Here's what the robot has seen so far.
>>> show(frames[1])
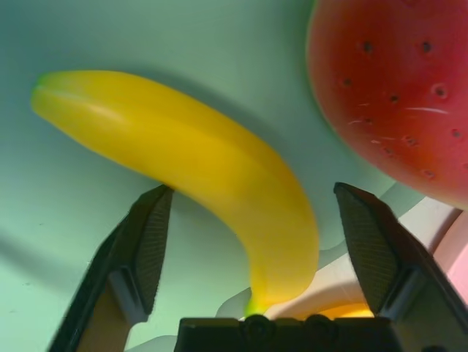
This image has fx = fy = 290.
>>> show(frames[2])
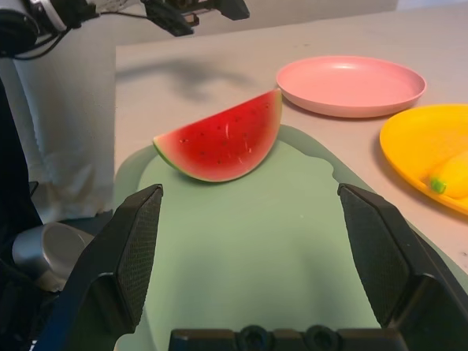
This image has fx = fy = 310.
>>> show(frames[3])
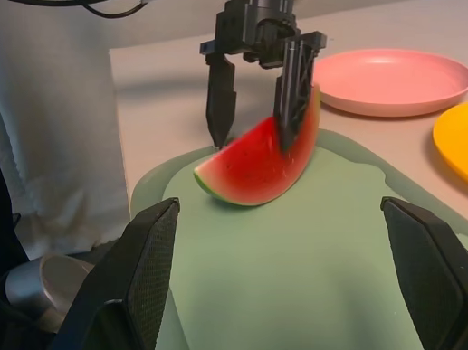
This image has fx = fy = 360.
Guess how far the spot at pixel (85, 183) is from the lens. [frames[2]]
109.7 cm
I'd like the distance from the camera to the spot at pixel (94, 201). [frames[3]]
110.6 cm
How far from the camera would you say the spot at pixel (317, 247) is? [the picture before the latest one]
21.5 cm
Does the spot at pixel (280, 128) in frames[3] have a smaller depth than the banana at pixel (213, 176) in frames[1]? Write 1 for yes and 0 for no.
0
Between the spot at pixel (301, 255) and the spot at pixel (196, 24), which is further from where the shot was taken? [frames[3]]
the spot at pixel (196, 24)
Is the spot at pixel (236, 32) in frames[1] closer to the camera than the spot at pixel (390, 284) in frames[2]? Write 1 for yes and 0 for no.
0
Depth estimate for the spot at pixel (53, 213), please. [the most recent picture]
108.0 cm
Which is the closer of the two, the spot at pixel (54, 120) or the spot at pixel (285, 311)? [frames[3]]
the spot at pixel (285, 311)
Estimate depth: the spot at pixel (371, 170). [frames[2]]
28.3 cm
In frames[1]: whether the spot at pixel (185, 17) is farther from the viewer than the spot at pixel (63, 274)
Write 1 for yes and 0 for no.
0
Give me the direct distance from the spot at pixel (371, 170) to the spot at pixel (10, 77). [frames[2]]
99.5 cm
